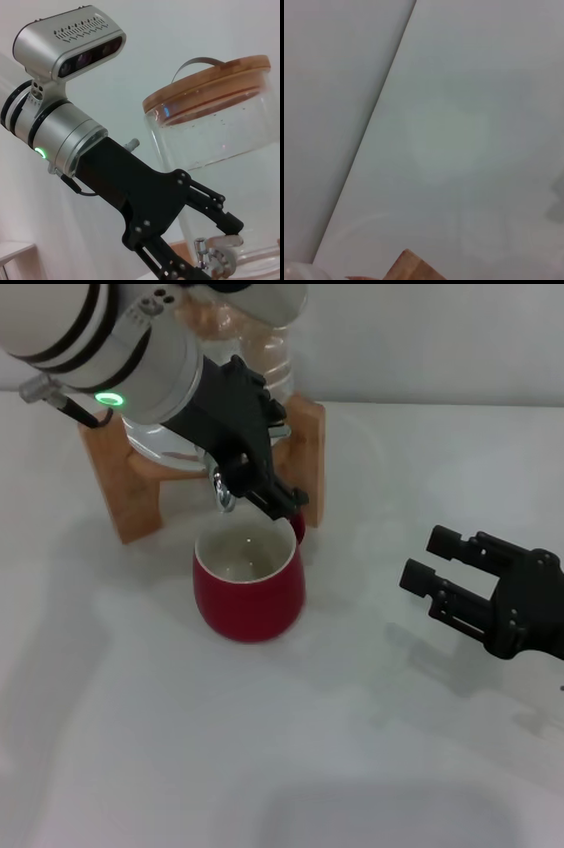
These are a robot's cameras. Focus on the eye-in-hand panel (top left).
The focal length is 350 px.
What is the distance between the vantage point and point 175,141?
1.242ft

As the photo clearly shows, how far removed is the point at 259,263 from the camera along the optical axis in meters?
0.36

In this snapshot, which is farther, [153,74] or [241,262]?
[153,74]

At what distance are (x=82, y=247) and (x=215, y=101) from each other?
2.737 feet

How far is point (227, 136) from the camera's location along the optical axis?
358mm

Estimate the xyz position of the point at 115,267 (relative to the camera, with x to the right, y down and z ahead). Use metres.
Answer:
(-0.067, 0.344, 0.956)

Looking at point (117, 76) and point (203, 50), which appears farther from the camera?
point (117, 76)

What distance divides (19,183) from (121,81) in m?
0.74

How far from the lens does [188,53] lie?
629mm

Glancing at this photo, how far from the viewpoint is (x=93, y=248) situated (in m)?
1.01

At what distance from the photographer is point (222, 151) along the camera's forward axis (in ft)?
1.18

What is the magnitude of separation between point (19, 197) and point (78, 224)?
39.3 centimetres

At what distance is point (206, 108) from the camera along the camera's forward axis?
1.164ft

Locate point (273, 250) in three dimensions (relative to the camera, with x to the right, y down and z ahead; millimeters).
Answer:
(130, 108, 350)

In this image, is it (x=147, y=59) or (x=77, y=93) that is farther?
(x=77, y=93)

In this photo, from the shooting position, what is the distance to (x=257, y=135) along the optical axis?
0.36m

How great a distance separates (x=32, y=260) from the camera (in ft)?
4.48

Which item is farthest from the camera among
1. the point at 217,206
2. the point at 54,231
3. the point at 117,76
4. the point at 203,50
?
the point at 54,231

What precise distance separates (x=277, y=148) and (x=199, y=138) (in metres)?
0.08

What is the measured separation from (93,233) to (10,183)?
1.750 ft

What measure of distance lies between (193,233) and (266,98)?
159 mm

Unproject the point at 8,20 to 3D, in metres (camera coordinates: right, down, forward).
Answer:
(-0.406, -0.370, 1.104)

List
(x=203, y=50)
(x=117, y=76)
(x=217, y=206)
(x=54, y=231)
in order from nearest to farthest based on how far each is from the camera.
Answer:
1. (x=217, y=206)
2. (x=203, y=50)
3. (x=117, y=76)
4. (x=54, y=231)
